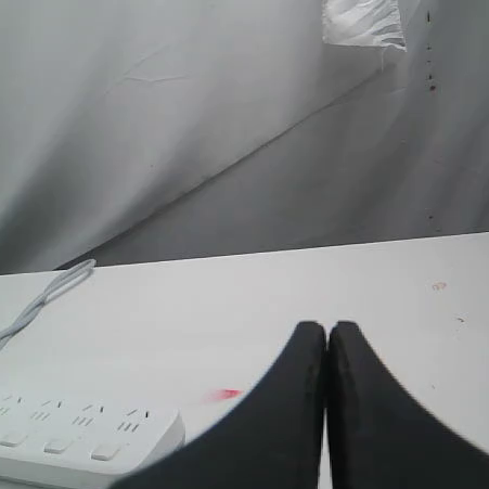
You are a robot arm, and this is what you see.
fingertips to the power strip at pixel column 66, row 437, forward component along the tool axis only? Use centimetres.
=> 22.0cm.
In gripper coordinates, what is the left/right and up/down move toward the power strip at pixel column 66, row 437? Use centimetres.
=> 18.4cm to the left and 20.0cm down.
